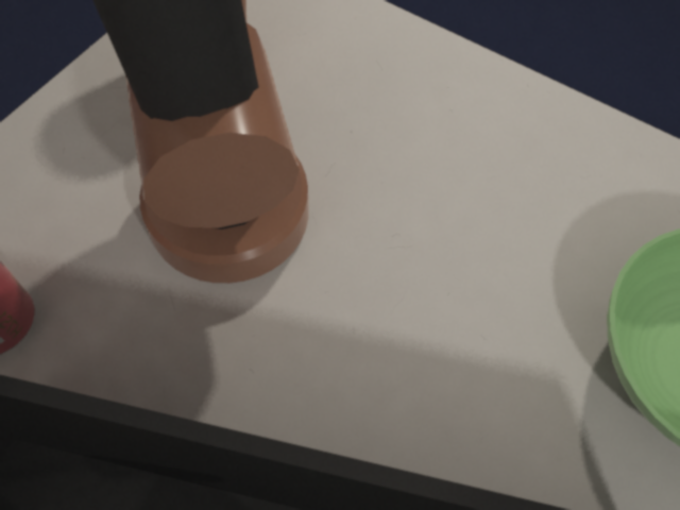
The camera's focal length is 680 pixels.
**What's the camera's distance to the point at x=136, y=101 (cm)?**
37.5

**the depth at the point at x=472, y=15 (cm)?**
169.9

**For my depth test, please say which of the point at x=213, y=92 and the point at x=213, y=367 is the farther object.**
point at x=213, y=367

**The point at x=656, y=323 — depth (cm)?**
44.8

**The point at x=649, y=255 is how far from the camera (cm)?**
43.6

